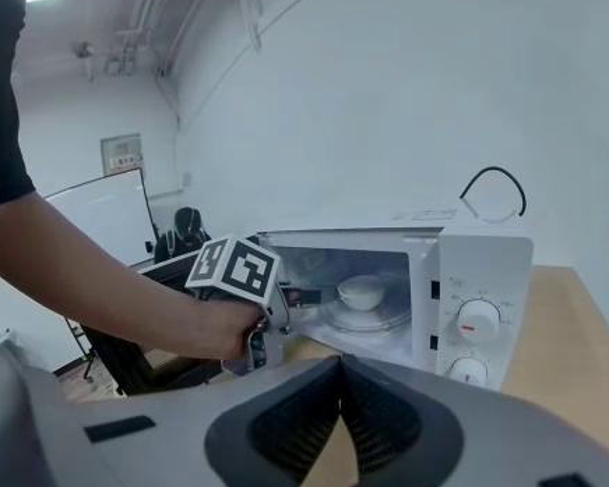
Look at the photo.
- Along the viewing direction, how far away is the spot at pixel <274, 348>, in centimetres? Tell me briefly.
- Estimated at 25.0cm.
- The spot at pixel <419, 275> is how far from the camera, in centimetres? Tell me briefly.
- 20.2cm, roughly.
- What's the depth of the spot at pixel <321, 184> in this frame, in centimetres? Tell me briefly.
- 97.1cm or so.
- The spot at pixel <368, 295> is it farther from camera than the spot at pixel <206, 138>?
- No
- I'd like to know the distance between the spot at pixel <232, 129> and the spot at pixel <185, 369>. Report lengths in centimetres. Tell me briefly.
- I'd say 150.2cm.
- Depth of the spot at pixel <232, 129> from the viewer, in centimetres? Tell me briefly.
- Its depth is about 139.4cm.
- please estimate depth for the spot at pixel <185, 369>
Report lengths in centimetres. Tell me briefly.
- Close to 33.4cm.
